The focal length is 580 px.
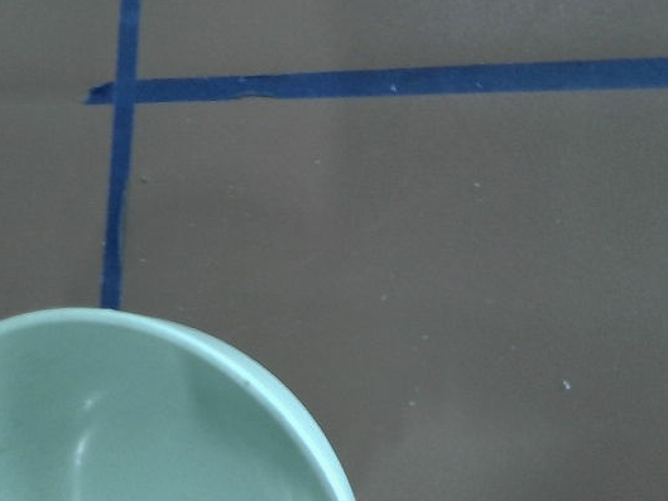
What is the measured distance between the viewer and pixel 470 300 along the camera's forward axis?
0.205m

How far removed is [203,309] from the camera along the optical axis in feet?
0.752

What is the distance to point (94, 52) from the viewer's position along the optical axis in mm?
246

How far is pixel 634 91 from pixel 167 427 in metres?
0.187

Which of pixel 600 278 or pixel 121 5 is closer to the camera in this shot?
pixel 600 278

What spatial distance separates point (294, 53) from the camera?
0.225 meters

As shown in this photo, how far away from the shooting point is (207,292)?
0.229m

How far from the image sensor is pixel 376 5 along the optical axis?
21.7 centimetres

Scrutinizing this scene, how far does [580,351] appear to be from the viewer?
0.196 meters

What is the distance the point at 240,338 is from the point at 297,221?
50 mm

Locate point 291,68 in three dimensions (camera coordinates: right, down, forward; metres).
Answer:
(-0.017, -0.070, 0.225)

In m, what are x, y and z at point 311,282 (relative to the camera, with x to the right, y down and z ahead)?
(-0.009, 0.012, 0.219)

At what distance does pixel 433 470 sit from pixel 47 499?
128 mm

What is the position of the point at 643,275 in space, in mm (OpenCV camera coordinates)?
(100, 8, 193)

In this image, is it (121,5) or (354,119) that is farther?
(121,5)

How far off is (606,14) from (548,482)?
157 mm

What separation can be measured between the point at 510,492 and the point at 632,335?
6.6 cm

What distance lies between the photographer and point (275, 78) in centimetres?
22.6

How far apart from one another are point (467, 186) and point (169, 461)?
13.6 cm

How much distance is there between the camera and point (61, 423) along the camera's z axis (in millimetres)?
182

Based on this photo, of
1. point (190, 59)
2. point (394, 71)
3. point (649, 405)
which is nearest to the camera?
point (649, 405)

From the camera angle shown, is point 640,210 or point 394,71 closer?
point 640,210

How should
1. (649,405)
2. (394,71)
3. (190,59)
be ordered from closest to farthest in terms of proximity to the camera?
1. (649,405)
2. (394,71)
3. (190,59)
